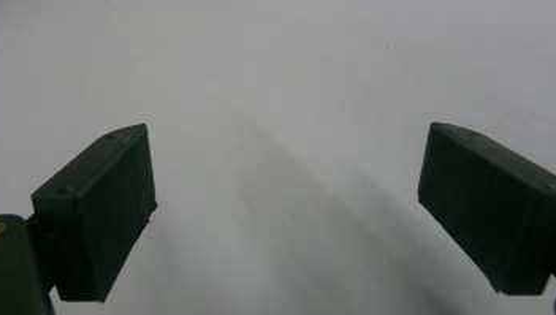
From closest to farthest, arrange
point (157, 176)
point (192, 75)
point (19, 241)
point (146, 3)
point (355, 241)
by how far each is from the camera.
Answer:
point (19, 241) → point (355, 241) → point (157, 176) → point (192, 75) → point (146, 3)

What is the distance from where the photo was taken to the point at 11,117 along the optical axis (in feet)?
0.58

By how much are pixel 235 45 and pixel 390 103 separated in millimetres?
82

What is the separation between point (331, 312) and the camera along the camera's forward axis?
11.4 cm

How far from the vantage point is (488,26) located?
0.501 ft

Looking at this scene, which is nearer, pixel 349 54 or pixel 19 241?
pixel 19 241

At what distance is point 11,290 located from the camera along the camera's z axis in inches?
2.01

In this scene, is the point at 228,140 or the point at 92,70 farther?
the point at 92,70

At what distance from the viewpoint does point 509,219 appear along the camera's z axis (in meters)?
0.07

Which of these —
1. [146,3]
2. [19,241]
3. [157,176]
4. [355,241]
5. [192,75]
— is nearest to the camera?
[19,241]

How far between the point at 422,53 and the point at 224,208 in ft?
0.36

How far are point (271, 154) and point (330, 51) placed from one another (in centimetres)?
5.8

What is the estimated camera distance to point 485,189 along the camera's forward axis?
75 mm

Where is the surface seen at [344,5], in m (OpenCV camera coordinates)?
(0.033, -0.076, 0.173)

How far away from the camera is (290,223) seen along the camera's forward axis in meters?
0.13

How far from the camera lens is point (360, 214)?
0.415ft

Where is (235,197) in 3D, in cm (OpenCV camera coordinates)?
(-1.7, 1.6, 13.7)

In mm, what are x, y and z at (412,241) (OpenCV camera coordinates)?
(46, 28, 120)

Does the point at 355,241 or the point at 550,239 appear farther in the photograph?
the point at 355,241

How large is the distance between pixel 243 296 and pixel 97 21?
18.2 centimetres

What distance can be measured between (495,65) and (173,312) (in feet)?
0.52

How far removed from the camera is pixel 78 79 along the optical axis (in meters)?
0.18

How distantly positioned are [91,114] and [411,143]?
5.89 inches
